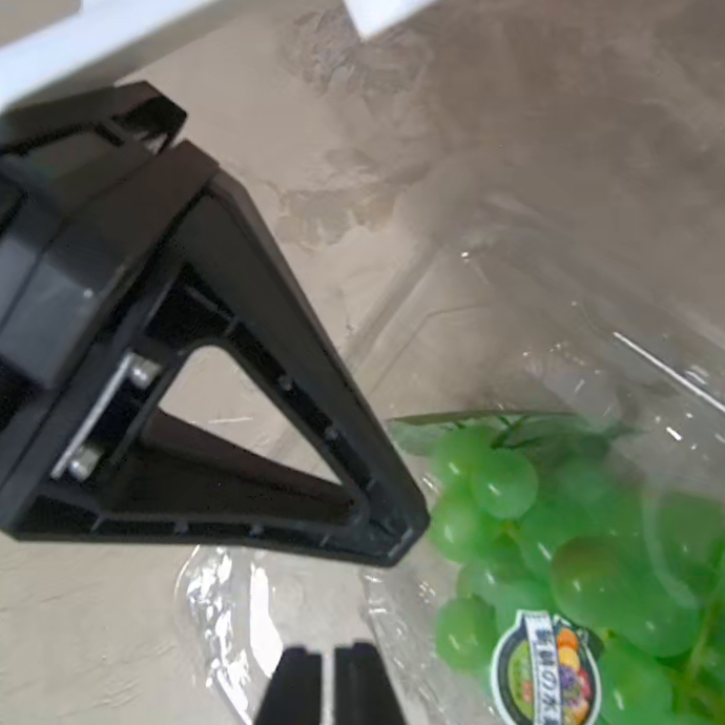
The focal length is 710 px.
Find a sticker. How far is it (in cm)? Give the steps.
Location: (545, 655)
Edges: (491, 685), (599, 685)
Apparent size = 599 - 491 = 108 px
Physical size ~ 2.1 cm
Depth = focal length * physical size / apparent size = 710 * 2.1 / 108 = 13.8 cm
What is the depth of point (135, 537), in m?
0.137
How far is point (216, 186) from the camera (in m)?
0.130
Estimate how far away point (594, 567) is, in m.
0.177
